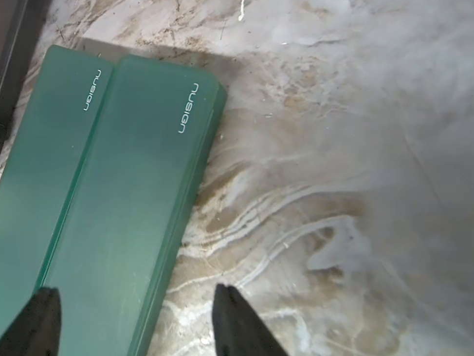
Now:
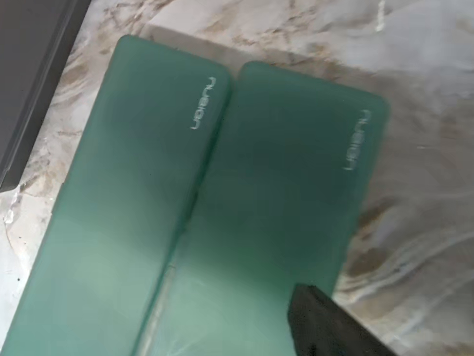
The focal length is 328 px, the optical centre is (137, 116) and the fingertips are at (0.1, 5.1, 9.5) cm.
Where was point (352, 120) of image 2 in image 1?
[187, 92]
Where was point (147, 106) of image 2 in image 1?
[59, 97]
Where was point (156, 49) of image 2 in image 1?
[69, 54]
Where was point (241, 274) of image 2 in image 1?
[106, 221]
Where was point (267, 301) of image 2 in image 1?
[121, 242]
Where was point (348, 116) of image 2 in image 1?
[185, 90]
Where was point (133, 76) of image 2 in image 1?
[52, 76]
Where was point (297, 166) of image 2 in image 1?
[148, 133]
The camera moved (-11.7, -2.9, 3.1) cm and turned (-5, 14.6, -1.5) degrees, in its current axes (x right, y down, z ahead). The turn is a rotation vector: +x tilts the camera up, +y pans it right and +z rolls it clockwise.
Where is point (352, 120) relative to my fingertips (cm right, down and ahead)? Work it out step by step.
In image 1: (187, 92)
Lens distortion: small
Corrected for the turn = (187, 92) rotated by (5, -14.6, 1.5) degrees = (104, 63)
Shift in x = 104 - 352 = -248 px
Pixels from centre = 104 - 137 = -33 px
Depth = (focal length × move right - pixels from centre × move ahead) / shift = (328 × (-11.7) - (-33) × 3.1) / (-248) = (-3837.6 - (-102.3)) / (-248) = -3735.3 / (-248) = 15.1 cm
Right of the camera = (x - centre x) × depth / focal length = (352 - 137) × 15.1 / 328 = 9.9 cm
Down from the camera = (y - centre y) × depth / focal length = (120 - 116) × 15.1 / 328 = 0.2 cm
From the fingertips = (right, down, depth) - fingertips = (9.9, 0.2, 15.1) - (0.1, 5.1, 9.5) = (9.8, -4.9, 5.6) cm
Would the fingertips close on that exact spot? no
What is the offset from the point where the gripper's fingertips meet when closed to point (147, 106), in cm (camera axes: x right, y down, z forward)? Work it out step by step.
In image 1: (59, 97)
Lens distortion: small
Corrected for the turn = (59, 97) rotated by (5, -14.6, 1.5) degrees = (-38, 61)
Shift in x = -38 - 147 = -185 px
Pixels from centre = -38 - 137 = -175 px
Depth = (focal length × move right - pixels from centre × move ahead) / shift = (328 × (-11.7) - (-175) × 3.1) / (-185) = (-3837.6 - (-542.5)) / (-185) = -3295.1 / (-185) = 17.8 cm
Right of the camera = (x - centre x) × depth / focal length = (147 - 137) × 17.8 / 328 = 0.5 cm
Down from the camera = (y - centre y) × depth / focal length = (106 - 116) × 17.8 / 328 = -0.5 cm
From the fingertips = (right, down, depth) - fingertips = (0.5, -0.5, 17.8) - (0.1, 5.1, 9.5) = (0.4, -5.6, 8.3) cm
Would the fingertips close on that exact spot? no
